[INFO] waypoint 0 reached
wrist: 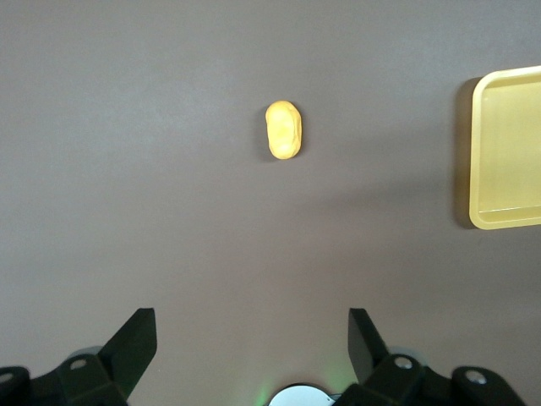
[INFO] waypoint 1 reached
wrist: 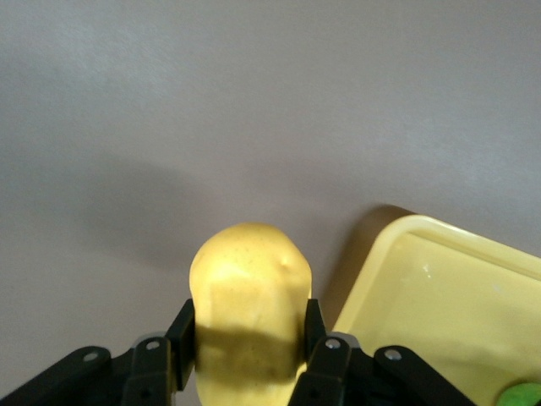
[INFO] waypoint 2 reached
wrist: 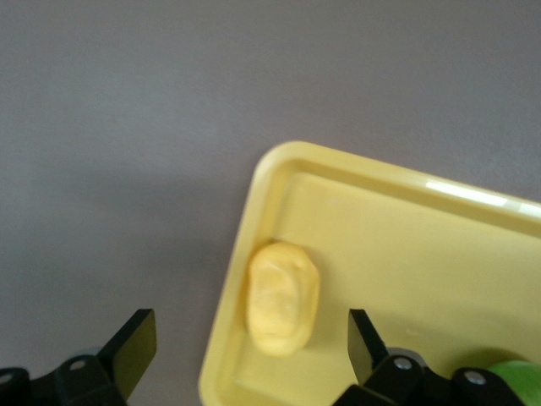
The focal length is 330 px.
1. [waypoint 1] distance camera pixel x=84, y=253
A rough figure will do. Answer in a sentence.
It's 0.31 m away.
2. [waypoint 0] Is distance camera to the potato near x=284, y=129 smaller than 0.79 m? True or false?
true
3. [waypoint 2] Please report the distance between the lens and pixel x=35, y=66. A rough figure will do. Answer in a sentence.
Its depth is about 0.36 m.
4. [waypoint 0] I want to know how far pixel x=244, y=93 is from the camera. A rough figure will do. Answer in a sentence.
It's 0.55 m away.
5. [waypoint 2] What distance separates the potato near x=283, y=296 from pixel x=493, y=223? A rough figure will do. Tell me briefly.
Roughly 0.18 m in a straight line.
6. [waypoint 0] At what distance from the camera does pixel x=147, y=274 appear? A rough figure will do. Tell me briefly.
0.64 m.
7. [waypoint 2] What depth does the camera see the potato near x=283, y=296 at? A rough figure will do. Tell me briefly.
0.28 m from the camera.
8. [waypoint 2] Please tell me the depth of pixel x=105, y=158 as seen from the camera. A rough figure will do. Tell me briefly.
Close to 0.35 m.
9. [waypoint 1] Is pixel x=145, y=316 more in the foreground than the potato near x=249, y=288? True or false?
false
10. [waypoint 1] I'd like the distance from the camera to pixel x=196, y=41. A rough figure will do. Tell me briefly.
Estimated at 0.26 m.
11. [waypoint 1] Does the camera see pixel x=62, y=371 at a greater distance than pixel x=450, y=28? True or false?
false
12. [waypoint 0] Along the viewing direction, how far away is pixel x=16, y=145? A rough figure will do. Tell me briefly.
Somewhere near 0.59 m.
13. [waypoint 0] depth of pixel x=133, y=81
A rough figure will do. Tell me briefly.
Approximately 0.55 m.
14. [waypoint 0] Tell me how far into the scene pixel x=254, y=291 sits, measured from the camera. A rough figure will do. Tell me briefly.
Roughly 0.64 m.
